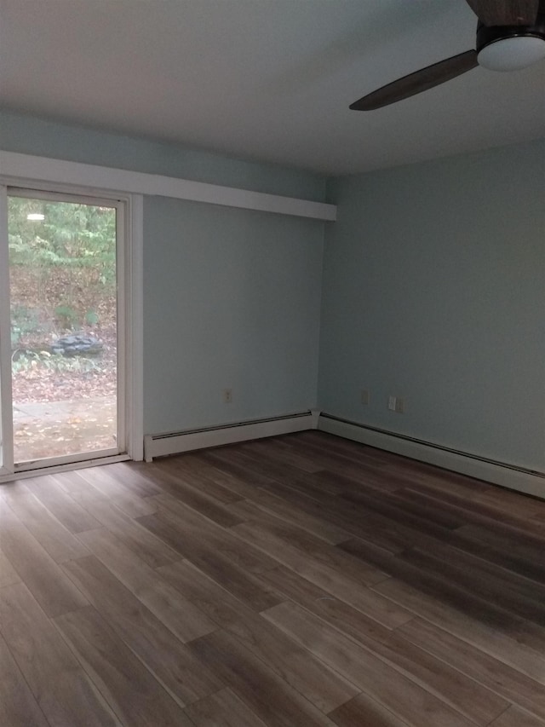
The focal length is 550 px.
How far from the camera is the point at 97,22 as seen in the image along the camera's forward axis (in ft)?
6.79

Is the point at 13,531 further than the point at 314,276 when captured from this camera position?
No

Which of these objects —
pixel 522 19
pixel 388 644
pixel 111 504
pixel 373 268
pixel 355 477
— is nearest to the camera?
pixel 522 19

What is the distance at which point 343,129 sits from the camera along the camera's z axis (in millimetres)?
3318

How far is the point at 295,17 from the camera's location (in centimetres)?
198

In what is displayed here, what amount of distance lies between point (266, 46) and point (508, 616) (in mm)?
2551

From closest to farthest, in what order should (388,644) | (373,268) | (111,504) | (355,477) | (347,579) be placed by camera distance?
(388,644) < (347,579) < (111,504) < (355,477) < (373,268)

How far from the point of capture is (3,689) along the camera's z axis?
1774 mm

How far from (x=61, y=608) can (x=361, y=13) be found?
2.55m

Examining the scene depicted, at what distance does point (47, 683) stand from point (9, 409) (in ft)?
6.94

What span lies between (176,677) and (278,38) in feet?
7.85

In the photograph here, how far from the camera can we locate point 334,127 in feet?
10.8

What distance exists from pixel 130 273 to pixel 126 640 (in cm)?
254

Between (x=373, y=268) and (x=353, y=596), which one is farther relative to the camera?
(x=373, y=268)

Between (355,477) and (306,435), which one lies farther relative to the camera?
(306,435)

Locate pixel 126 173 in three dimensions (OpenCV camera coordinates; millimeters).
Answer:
(-981, -1275, 3664)

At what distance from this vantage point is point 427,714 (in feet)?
5.67

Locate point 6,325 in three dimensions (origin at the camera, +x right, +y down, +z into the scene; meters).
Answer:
(-1.68, -0.24, 3.44)

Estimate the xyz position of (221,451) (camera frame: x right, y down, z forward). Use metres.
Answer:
(-0.40, 0.70, 4.36)

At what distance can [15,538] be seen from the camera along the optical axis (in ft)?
9.15

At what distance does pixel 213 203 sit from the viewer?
4109mm

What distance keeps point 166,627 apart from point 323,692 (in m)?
0.66

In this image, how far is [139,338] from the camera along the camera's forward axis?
13.0ft
